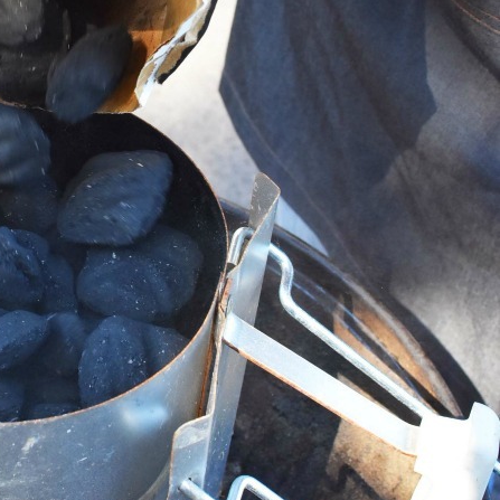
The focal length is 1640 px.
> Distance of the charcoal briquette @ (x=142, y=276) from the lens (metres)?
The charcoal briquette @ (x=142, y=276) has a depth from the camera of 0.667 metres.
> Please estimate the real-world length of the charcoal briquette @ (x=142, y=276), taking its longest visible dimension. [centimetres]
Judging from the image, the charcoal briquette @ (x=142, y=276) is about 5.3 centimetres long.
